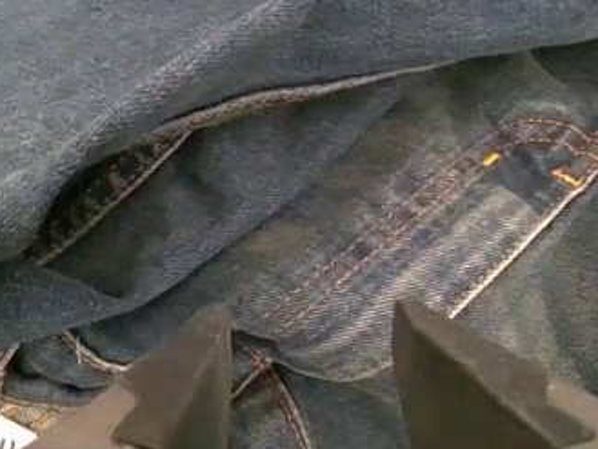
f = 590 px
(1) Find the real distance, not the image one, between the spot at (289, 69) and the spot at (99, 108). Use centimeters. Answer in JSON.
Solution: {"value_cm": 5.1}
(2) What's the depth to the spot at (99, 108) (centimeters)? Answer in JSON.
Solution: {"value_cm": 15.0}
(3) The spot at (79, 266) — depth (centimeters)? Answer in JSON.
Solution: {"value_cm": 15.0}
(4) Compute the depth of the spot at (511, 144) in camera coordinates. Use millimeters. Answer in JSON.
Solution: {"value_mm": 193}
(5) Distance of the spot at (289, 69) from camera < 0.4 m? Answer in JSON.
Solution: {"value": true}
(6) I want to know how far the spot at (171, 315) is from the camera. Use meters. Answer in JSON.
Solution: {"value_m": 0.159}
